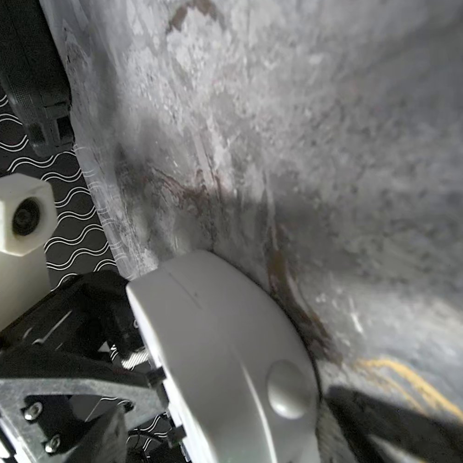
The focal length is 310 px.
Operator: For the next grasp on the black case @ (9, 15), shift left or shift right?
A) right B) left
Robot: B
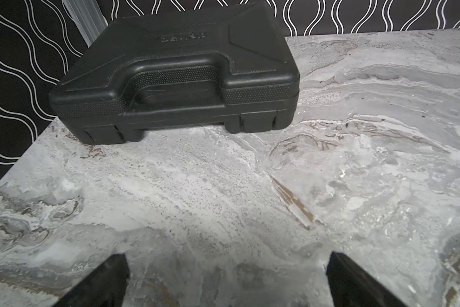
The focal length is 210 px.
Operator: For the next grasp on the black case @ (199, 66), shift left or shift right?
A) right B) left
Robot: B
